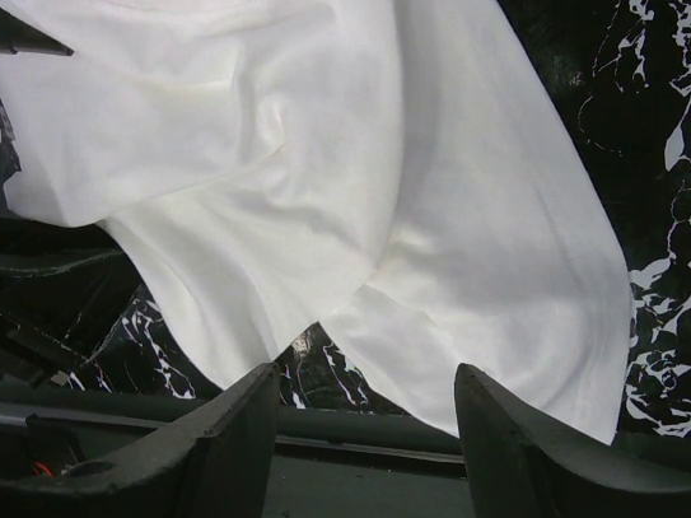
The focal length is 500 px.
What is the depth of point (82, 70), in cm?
22.6
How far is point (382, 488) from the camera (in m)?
0.34
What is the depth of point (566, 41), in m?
0.20
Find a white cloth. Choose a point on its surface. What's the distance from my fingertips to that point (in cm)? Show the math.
Where the fingertips would meet: pixel (365, 376), depth ~ 14.9 cm
White cloth: pixel (359, 166), depth ~ 22.1 cm
Forward = object depth - fingertip depth = 22.1 - 14.9 = 7.2 cm
Right of the fingertips ~ -0.4 cm
Down from the fingertips ~ -8.3 cm
Straight-line distance = sqrt(forward**2 + right**2 + down**2) = sqrt(7.2**2 + (-0.4)**2 + (-8.3)**2) = 11.0 cm
